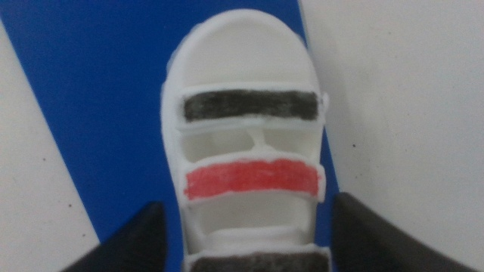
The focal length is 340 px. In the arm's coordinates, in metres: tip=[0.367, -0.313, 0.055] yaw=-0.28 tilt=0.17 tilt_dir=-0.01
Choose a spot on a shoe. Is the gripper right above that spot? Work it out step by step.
Shoe: pixel (246, 151)
Where the gripper would land: (253, 225)
Gap right in the picture: about -0.002 m
Gap up in the picture: about 0.029 m
Picture right, in the arm's axes = (cos(yaw), sin(yaw)) = (cos(-0.28), sin(-0.28)) = (0.961, -0.276)
Picture up, in the arm's axes = (-sin(yaw), cos(yaw)) = (0.276, 0.961)
Move = gap right * picture right + gap up * picture up = -0.002 * (0.961, -0.276) + 0.029 * (0.276, 0.961) = (0.006, 0.028) m
New position = tip + move = (0.367, -0.313) + (0.006, 0.028) = (0.373, -0.285) m
Length of the move = sqrt(0.006^2 + 0.028^2) = 0.029 m
Lined up (within 0.02 m)? 0.029 >= 0.02, so no
